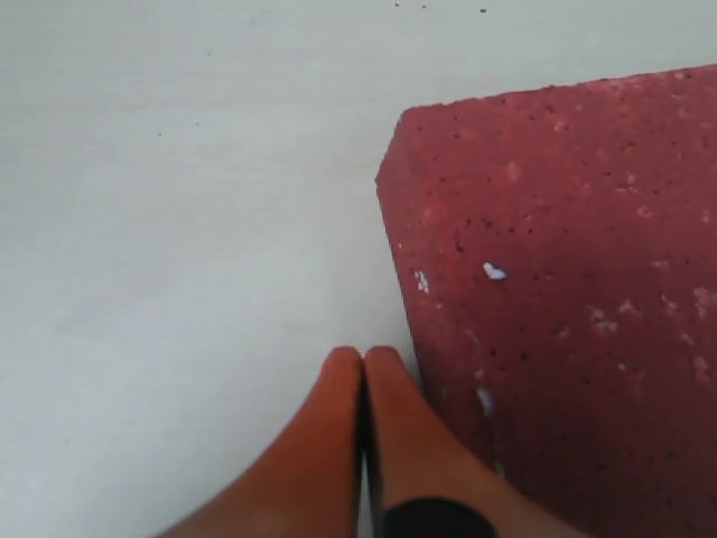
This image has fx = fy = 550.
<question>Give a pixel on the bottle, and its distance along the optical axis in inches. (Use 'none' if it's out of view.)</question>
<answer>none</answer>
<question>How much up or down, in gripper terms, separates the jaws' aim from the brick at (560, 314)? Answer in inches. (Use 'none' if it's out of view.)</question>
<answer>up 0.8 in</answer>
